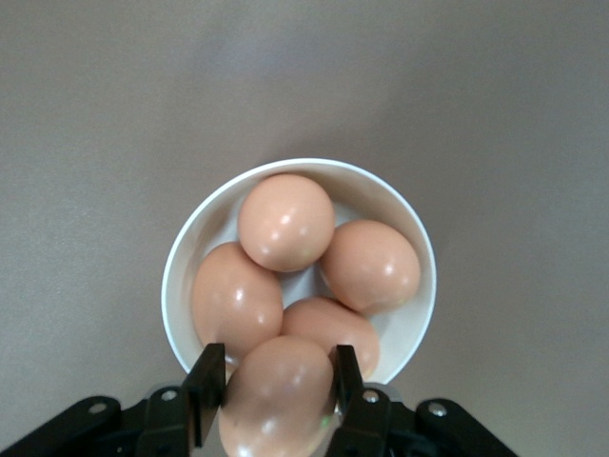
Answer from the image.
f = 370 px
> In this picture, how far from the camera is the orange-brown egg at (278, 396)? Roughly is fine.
Approx. 129 millimeters
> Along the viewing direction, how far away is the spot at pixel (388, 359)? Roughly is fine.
Approx. 178 millimeters
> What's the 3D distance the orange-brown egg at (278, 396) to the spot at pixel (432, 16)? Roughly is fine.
Approx. 192 millimeters
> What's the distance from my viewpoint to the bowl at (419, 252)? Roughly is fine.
Approx. 169 millimeters
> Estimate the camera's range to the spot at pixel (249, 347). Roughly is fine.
Approx. 161 millimeters
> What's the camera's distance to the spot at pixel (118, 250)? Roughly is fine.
Approx. 185 millimeters
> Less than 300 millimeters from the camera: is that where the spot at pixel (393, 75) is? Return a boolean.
True
